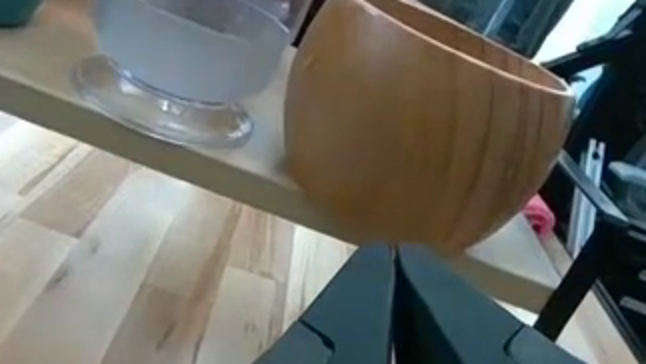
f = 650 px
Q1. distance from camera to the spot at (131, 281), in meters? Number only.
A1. 0.374

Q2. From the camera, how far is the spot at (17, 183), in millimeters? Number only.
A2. 408

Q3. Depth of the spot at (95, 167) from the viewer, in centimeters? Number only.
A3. 45.9

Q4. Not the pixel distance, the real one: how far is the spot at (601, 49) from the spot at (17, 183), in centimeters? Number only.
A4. 61.4

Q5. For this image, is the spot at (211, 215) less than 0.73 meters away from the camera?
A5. Yes

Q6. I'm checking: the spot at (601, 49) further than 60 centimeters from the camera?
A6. Yes

